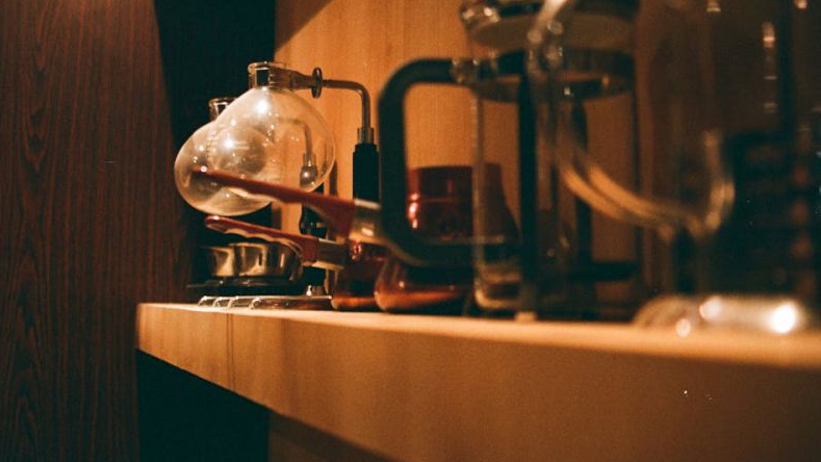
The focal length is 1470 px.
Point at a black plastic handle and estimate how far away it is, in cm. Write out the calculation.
Pixel: (399, 167)
Opposite edges: (403, 65), (417, 264)
Span in pixels = √((417 - 403)² + (264 - 65)²) = 199 px
Physical span ≈ 12.3 cm
Distance = focal length · physical span / span in pixels = 1470 · 12.3 / 199 = 90.9 cm
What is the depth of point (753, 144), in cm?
64.9
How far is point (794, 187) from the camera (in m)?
0.638
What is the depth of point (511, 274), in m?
0.836
